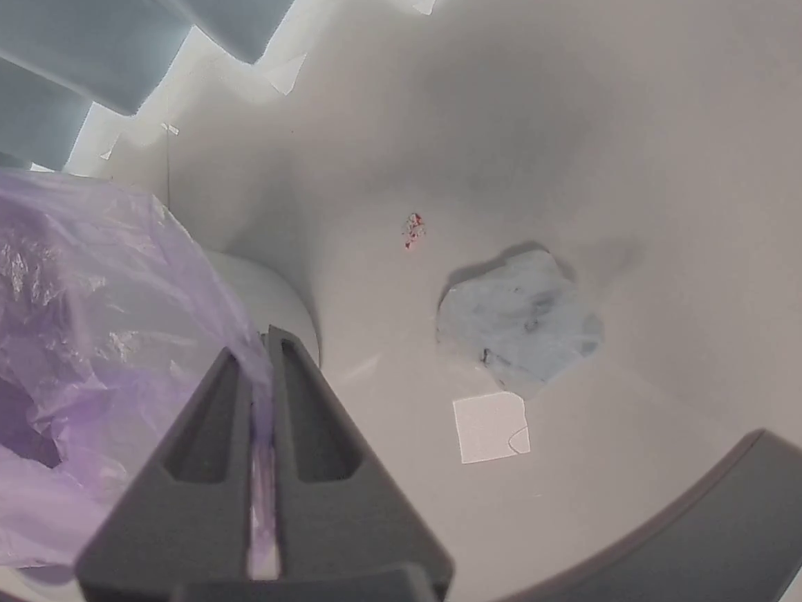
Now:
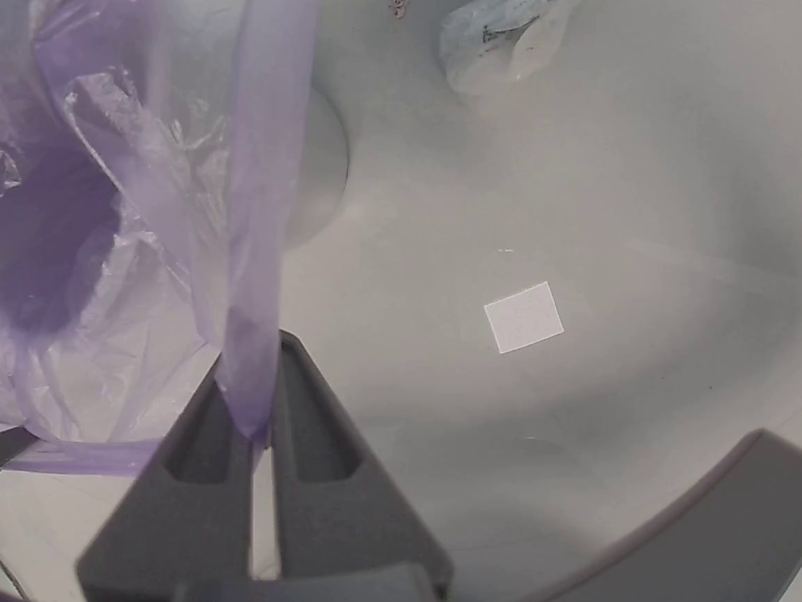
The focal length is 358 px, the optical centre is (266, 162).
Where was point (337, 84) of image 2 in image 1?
[326, 298]
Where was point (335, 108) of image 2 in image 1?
[318, 323]
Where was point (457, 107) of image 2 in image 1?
[439, 372]
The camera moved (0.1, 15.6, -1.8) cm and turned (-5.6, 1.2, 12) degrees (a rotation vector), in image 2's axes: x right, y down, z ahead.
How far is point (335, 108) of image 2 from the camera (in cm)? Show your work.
Match in image 1: (318, 323)
Lens distortion: too large to triangulate
Estimated depth ≈ 34.0 cm
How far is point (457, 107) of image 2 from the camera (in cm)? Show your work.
Match in image 1: (439, 372)
Lens distortion: too large to triangulate
Estimated depth ≈ 27.6 cm
